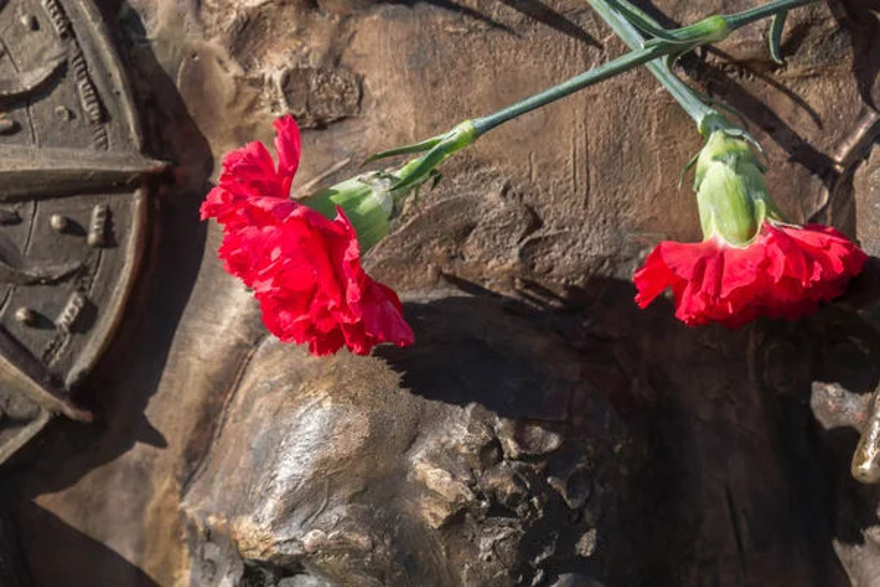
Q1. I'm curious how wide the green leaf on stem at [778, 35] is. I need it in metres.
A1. 0.003 m.

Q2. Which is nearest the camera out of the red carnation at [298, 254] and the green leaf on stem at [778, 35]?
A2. The red carnation.

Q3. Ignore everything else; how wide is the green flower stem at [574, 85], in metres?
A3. 0.004 m.

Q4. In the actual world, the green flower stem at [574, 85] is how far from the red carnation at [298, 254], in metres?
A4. 0.086 m.

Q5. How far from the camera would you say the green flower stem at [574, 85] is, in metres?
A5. 0.377 m.

